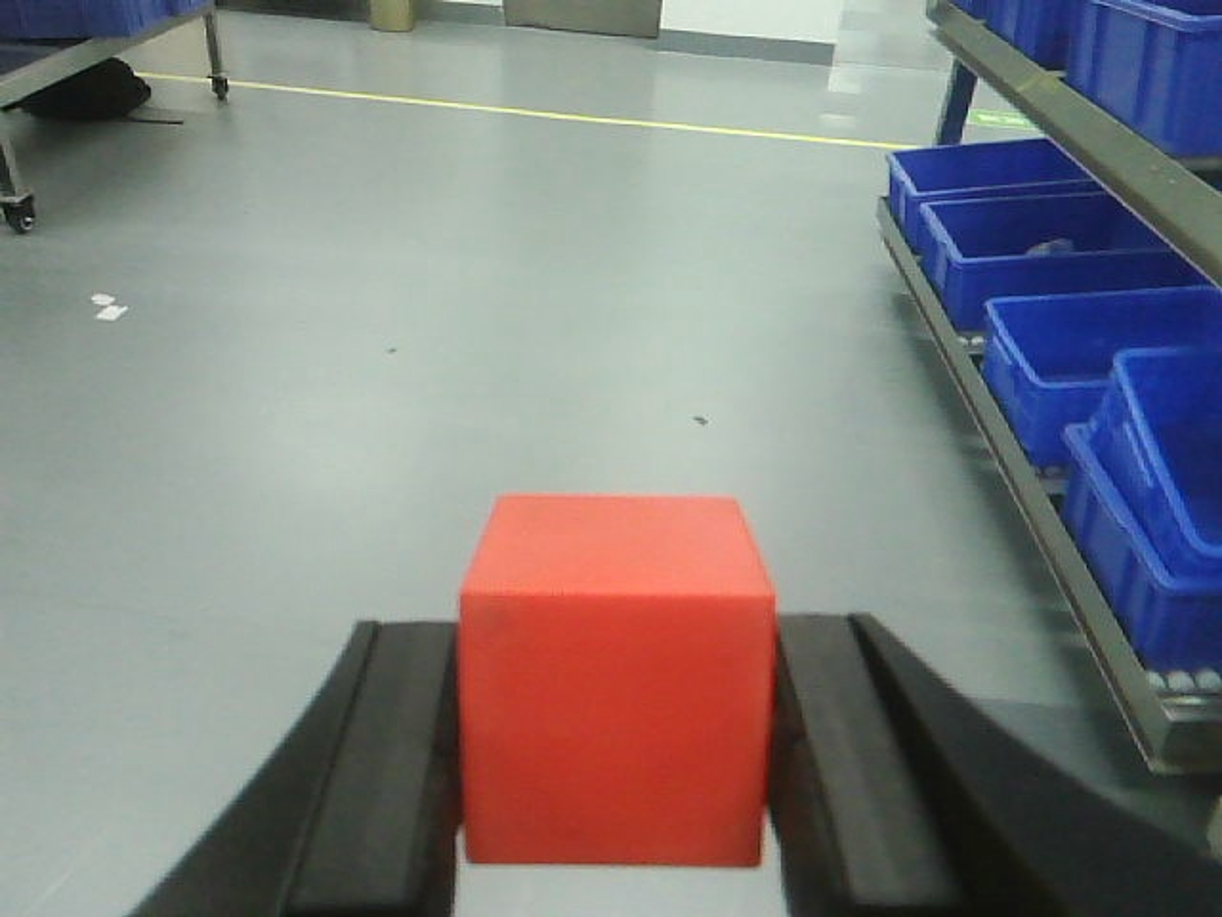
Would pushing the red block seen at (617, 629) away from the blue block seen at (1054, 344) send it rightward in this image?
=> no
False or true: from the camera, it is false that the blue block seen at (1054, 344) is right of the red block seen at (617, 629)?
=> false
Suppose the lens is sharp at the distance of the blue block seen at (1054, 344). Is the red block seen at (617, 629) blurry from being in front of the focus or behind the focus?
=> in front of the focus
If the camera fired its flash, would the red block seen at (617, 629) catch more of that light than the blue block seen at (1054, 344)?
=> yes
